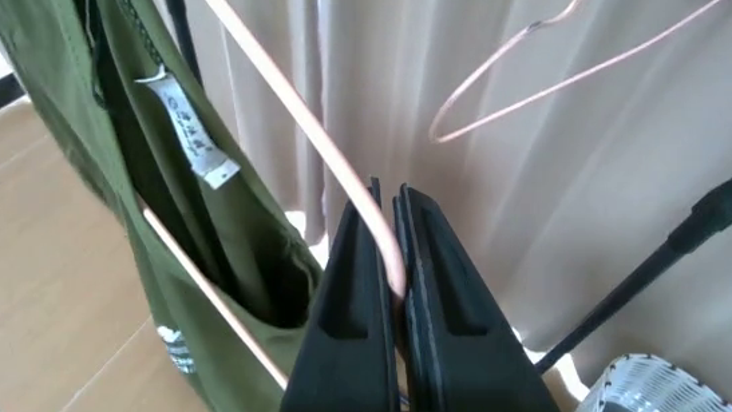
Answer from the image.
Relative to the point at <398, 22>, how far back does the point at <535, 328> sit? Use cm.

Looks like 41.3 cm.

depth of the point at <87, 332>
Use cm.

I'd estimate 108.1 cm.

Let me know the depth of the point at <55, 313>. Use cm.

It's 110.8 cm away.

